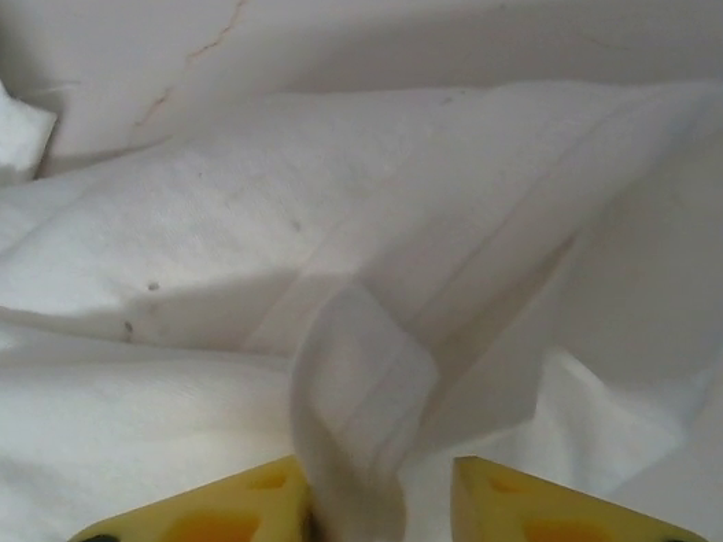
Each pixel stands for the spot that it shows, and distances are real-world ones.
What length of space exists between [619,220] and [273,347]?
78mm

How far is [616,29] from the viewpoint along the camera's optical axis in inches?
5.01

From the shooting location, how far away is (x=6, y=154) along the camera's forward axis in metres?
0.184

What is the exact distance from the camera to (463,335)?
0.332 ft

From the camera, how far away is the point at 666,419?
0.379 ft

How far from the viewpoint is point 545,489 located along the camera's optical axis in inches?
2.95

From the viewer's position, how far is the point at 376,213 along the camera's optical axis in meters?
0.098

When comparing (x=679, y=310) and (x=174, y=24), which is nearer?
(x=679, y=310)

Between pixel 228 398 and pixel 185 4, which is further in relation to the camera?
pixel 185 4

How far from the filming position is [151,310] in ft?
0.363

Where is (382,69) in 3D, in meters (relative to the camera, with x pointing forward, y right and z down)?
(0.147, 0.006, -0.054)

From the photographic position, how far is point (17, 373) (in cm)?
11.1

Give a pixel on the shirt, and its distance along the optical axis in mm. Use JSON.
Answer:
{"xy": [357, 233], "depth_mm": 98}

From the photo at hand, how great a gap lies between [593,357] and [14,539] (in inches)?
5.12

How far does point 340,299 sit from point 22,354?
0.075m

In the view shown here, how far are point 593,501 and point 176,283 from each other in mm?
82

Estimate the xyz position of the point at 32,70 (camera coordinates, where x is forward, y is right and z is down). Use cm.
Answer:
(18.5, -11.0, -6.7)

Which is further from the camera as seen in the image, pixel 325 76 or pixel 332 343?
pixel 325 76
